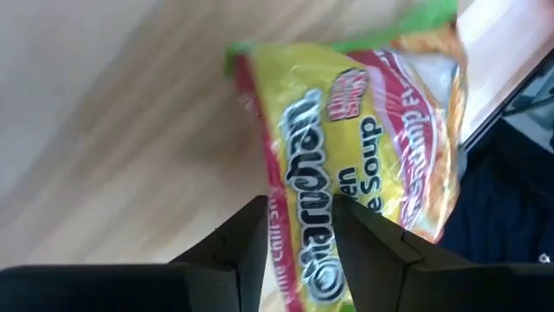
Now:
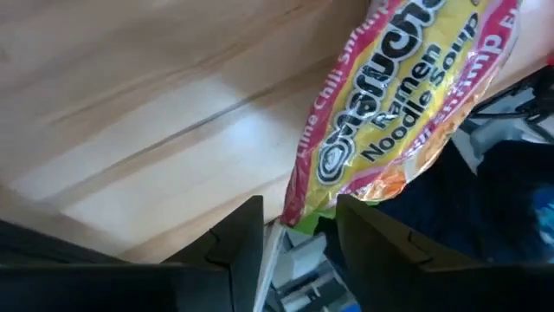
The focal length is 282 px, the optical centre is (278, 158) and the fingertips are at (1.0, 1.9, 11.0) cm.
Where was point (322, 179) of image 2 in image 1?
[322, 300]
